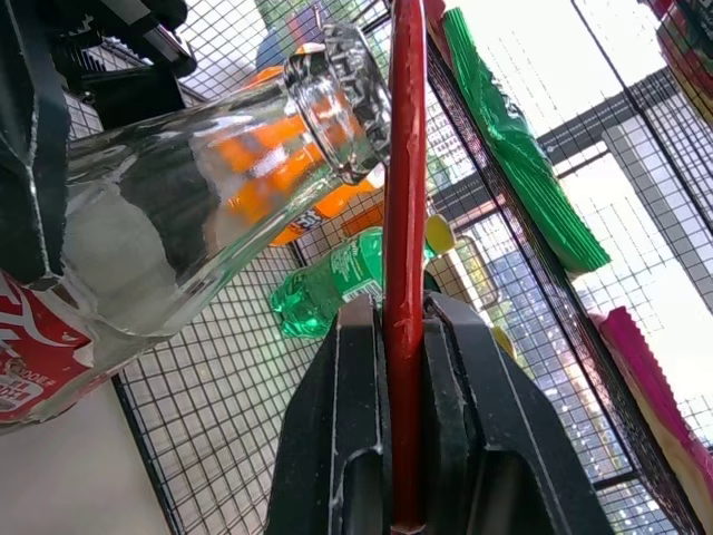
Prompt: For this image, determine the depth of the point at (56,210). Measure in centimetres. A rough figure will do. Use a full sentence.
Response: Along the camera's viewing axis, the point at (56,210) is 8 centimeters out.

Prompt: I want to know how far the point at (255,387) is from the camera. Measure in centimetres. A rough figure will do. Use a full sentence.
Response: The range from the camera to the point at (255,387) is 29 centimeters.

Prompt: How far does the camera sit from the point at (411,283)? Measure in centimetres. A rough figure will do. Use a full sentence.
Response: The z-distance from the camera to the point at (411,283) is 7 centimeters.

